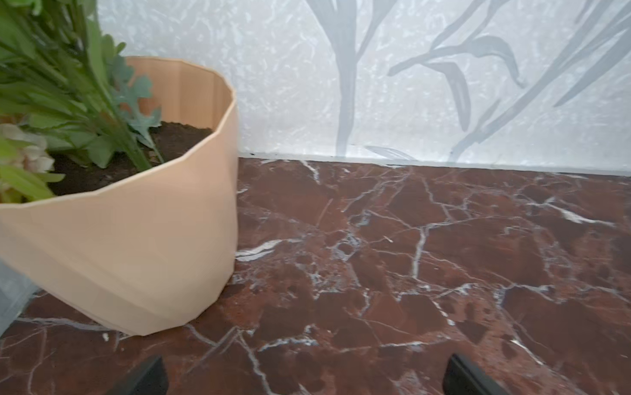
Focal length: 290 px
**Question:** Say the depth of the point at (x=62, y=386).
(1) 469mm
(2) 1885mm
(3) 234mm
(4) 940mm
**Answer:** (3) 234mm

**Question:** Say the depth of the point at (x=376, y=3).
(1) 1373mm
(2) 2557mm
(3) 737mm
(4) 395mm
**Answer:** (4) 395mm

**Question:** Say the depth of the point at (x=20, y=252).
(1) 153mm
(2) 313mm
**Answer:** (1) 153mm

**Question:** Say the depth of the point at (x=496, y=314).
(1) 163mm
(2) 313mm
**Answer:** (2) 313mm

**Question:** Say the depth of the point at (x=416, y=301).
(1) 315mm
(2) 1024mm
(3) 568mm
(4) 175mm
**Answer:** (1) 315mm

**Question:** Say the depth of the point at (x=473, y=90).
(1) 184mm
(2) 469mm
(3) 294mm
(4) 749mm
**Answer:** (2) 469mm

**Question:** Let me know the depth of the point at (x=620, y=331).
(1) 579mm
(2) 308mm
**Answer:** (2) 308mm

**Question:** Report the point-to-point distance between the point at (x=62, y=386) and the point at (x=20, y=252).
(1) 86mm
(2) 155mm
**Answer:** (2) 155mm

